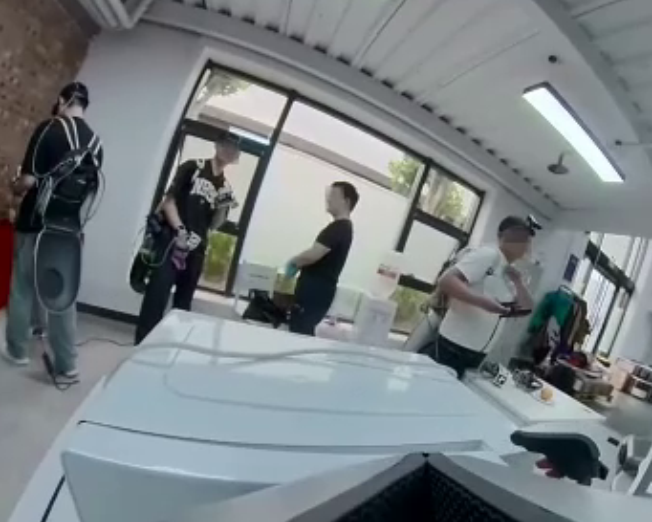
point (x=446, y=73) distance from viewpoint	2.18 metres
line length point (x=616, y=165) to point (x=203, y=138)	3.67 metres
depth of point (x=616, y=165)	1.48 metres
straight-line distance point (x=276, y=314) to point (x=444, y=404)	2.34 metres
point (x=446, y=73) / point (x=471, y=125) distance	0.79 metres
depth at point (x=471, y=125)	2.74 metres
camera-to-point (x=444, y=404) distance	0.33 metres
